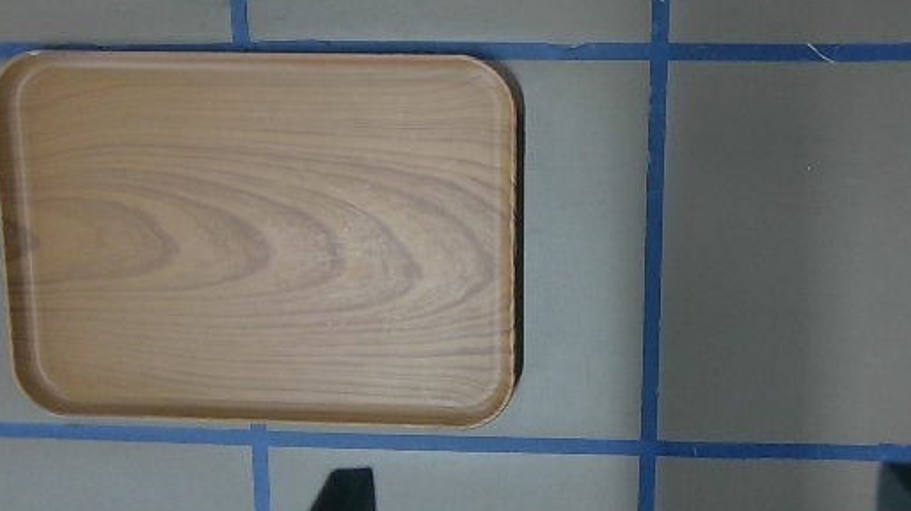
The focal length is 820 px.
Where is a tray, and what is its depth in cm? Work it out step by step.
Location: (251, 236)
Edges: (4, 235), (515, 241)
Apparent size = √((515 - 4)² + (241 - 235)²) = 511 px
True size ≈ 31.0 cm
Distance = focal length · true size / apparent size = 820 · 31.0 / 511 = 49.7 cm
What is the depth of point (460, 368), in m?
0.50
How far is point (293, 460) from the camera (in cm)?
51.5
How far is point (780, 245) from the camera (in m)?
0.48
